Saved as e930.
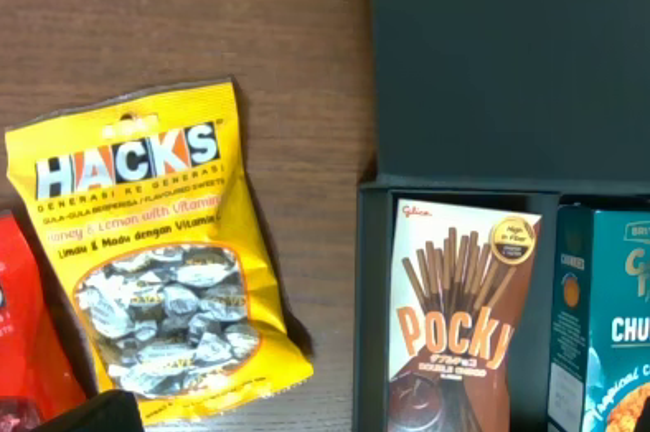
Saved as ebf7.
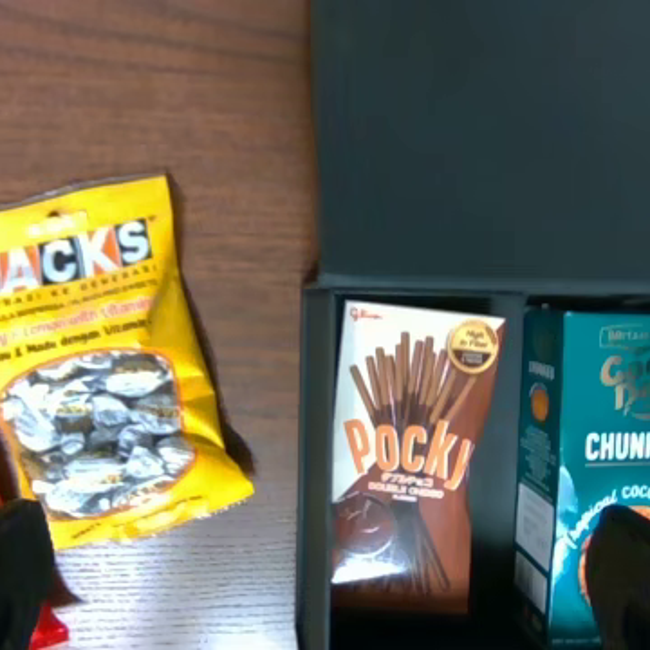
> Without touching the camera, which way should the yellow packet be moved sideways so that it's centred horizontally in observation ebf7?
right
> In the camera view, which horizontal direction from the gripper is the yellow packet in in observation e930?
left
